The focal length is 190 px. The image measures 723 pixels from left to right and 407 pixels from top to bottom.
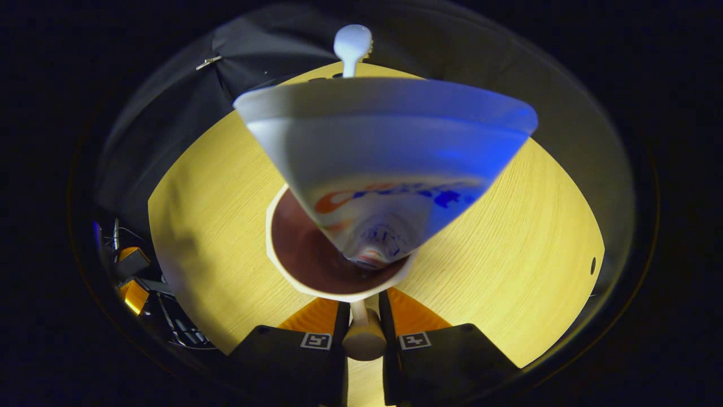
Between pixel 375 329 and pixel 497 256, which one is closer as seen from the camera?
pixel 375 329

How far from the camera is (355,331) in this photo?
0.07m

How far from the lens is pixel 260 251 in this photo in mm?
214

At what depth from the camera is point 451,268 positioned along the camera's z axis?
16.7 cm

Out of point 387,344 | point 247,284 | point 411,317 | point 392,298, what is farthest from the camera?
point 247,284

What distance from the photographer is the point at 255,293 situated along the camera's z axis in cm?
19.5

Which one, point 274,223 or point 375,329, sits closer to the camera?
point 375,329

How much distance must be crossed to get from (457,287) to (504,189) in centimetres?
16.4

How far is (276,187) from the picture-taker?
0.795 feet

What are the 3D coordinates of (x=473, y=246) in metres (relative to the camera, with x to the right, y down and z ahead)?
(0.127, 0.046, 0.177)

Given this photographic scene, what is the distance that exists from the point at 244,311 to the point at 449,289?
27.7cm

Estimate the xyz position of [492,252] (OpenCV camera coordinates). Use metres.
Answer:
(0.156, 0.057, 0.171)

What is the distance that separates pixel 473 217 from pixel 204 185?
521mm

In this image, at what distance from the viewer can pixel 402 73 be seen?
30.2cm

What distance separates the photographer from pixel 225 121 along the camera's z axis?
40.7 cm

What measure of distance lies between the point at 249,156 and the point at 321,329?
1.118ft

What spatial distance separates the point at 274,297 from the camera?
187 millimetres
